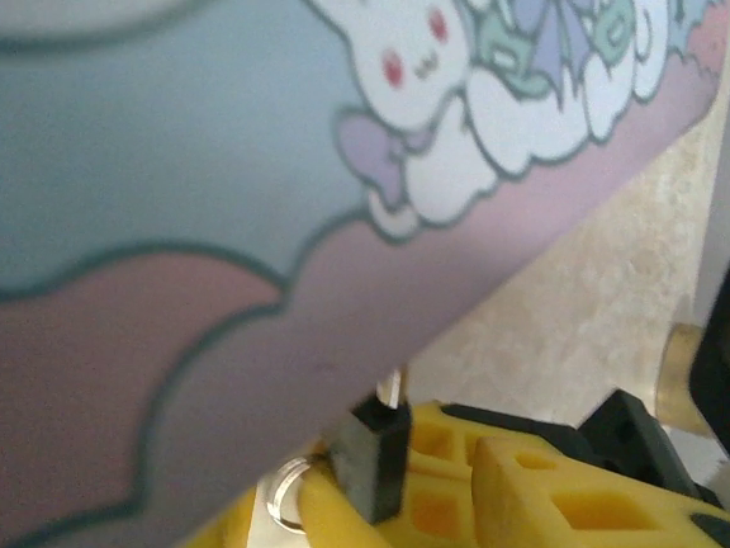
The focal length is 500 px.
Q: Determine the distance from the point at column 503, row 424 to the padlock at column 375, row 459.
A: 5.2cm
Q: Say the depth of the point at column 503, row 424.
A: The depth is 12.9cm.
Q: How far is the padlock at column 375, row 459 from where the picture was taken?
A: The depth is 9.1cm.
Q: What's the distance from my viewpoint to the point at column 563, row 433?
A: Somewhere near 12.8cm.
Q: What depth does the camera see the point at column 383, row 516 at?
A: About 10.0cm.
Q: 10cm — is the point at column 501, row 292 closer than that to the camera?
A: No.
